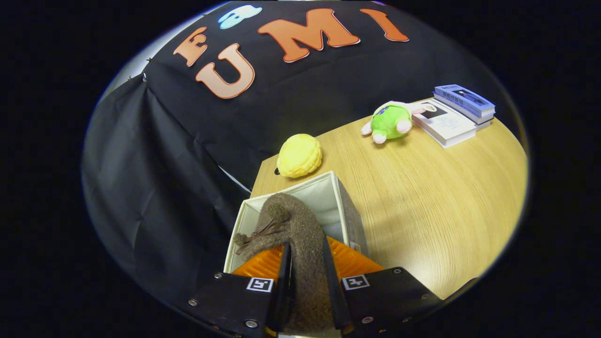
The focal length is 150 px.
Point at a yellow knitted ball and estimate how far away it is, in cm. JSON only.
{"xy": [299, 158], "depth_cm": 46.3}
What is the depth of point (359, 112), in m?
0.64
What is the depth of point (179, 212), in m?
0.55
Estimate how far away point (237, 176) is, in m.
0.96
